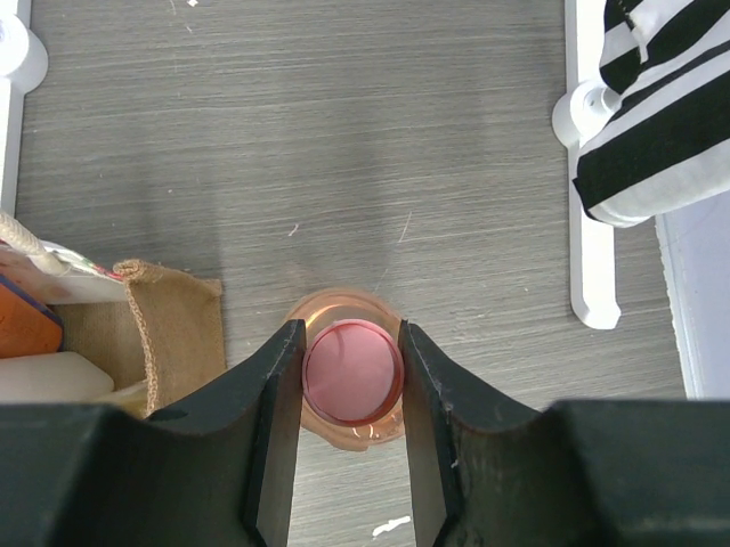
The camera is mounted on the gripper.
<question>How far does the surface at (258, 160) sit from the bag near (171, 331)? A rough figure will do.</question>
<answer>That's roughly 18cm.</answer>
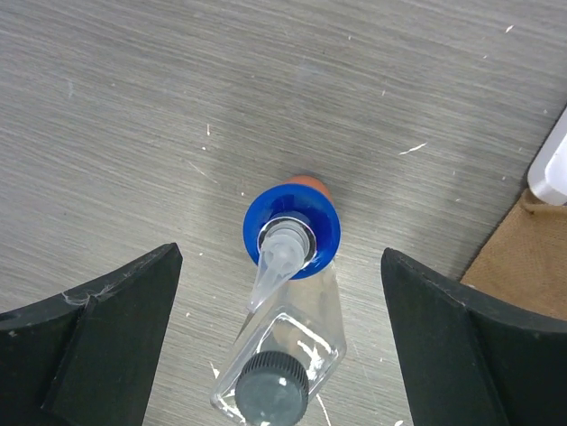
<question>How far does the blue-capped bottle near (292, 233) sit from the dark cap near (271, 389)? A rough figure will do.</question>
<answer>That's roughly 7cm.</answer>
